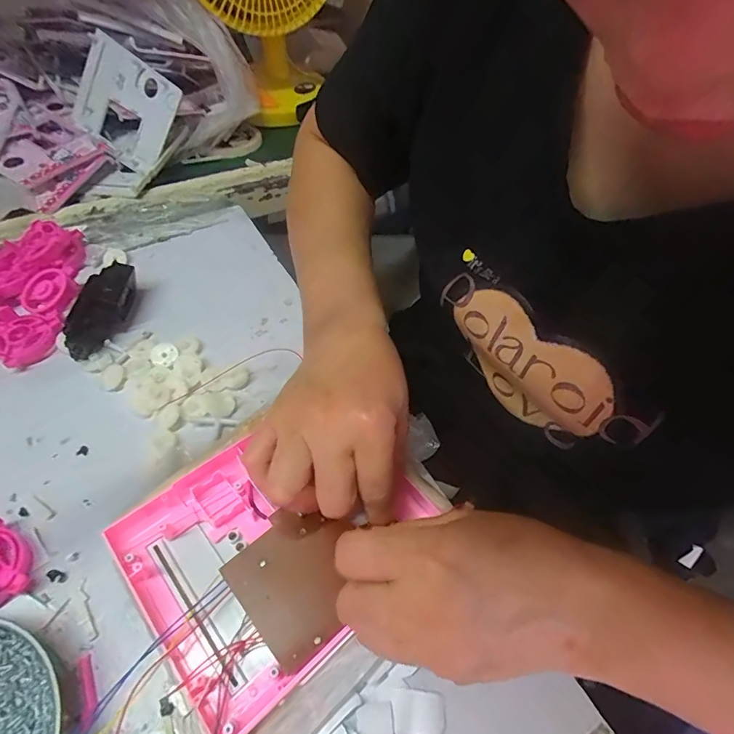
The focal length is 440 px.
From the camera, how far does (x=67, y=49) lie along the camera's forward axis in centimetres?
59.9

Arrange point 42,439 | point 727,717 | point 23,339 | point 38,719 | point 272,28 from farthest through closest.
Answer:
point 272,28, point 23,339, point 42,439, point 38,719, point 727,717

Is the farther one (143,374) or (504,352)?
(143,374)

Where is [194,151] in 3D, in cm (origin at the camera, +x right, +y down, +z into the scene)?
(-22.8, -28.5, 58.0)

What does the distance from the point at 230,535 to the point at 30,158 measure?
50.7cm

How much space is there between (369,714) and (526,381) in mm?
205

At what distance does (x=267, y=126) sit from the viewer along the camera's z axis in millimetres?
691

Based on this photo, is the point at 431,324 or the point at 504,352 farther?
the point at 431,324

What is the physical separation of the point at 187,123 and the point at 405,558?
2.073 feet

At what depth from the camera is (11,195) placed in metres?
0.472

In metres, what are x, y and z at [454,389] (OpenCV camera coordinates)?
(0.090, 0.023, 0.449)

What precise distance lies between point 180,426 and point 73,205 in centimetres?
33.8

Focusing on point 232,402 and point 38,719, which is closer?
point 38,719

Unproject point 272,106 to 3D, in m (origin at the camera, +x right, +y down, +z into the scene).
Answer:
(-0.149, -0.413, 0.695)

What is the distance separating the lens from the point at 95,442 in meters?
0.339

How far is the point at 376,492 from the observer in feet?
0.797

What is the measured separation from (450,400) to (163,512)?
282 mm

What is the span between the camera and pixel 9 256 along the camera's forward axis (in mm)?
426

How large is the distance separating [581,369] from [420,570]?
12.7cm

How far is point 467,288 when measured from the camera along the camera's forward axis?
261 millimetres

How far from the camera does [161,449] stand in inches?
13.08

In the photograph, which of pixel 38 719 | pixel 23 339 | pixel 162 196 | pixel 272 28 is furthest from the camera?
pixel 272 28

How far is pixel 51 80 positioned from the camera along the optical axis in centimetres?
59.6
